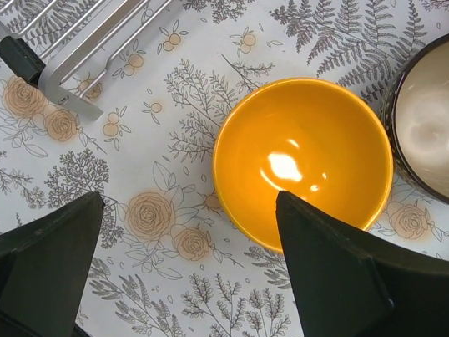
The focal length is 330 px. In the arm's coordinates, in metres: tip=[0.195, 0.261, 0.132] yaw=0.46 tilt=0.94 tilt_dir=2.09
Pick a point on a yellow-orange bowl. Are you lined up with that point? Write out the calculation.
Yellow-orange bowl: at (304, 163)
Spot straight below the gripper: (201, 190)
Gap right in the image: about 0.079 m
Gap up in the image: about 0.021 m
Image right, in the arm's axes = (cos(yaw), sin(yaw)) = (cos(0.46), sin(0.46)) = (0.896, 0.444)
Image up, in the arm's axes = (-sin(yaw), cos(yaw)) = (-0.444, 0.896)
Move = gap right * image right + gap up * image up = 0.079 * (0.896, 0.444) + 0.021 * (-0.444, 0.896) = (0.061, 0.054) m
Target = tip + move = (0.195, 0.261) + (0.061, 0.054) = (0.256, 0.315) m
Distance to move = sqrt(0.061^2 + 0.054^2) = 0.081 m
Lined up (within 0.02 m)? 0.081 >= 0.02, so no
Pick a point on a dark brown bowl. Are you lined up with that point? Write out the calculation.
Dark brown bowl: at (433, 120)
Spot straight below the gripper: (201, 190)
Gap right in the image: about 0.183 m
Gap up in the image: about 0.056 m
Image right, in the arm's axes = (cos(yaw), sin(yaw)) = (cos(0.46), sin(0.46)) = (0.896, 0.444)
Image up, in the arm's axes = (-sin(yaw), cos(yaw)) = (-0.444, 0.896)
Move = gap right * image right + gap up * image up = 0.183 * (0.896, 0.444) + 0.056 * (-0.444, 0.896) = (0.139, 0.131) m
Target = tip + move = (0.195, 0.261) + (0.139, 0.131) = (0.334, 0.392) m
Distance to move = sqrt(0.139^2 + 0.131^2) = 0.191 m
Lined up (within 0.02 m)? 0.191 >= 0.02, so no
